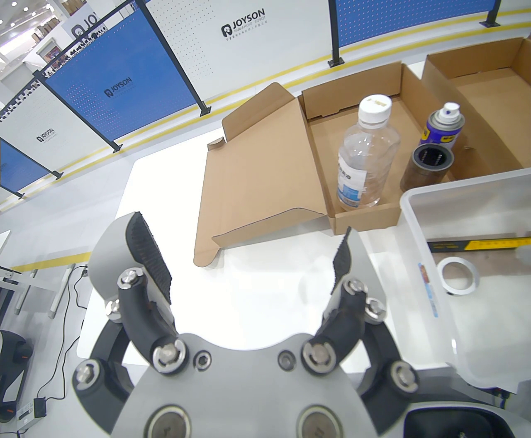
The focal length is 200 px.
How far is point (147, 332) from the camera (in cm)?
6.8
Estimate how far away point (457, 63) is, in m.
0.358
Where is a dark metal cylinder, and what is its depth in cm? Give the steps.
Location: (430, 161)
Endpoints: (408, 162), (443, 177)
Size in the image = √((443 - 408)² + (177 - 162)²) = 38 px
Real size ≈ 4.8 cm
Depth = focal length · real size / size in the image = 200 · 4.8 / 38 = 25.3 cm
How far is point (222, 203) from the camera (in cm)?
43.7
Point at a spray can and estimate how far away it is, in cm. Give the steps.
Location: (445, 123)
Endpoints: (437, 143), (453, 102)
Size in the image = √((453 - 437)² + (143 - 102)²) = 44 px
Real size ≈ 5.3 cm
Depth = focal length · real size / size in the image = 200 · 5.3 / 44 = 24.1 cm
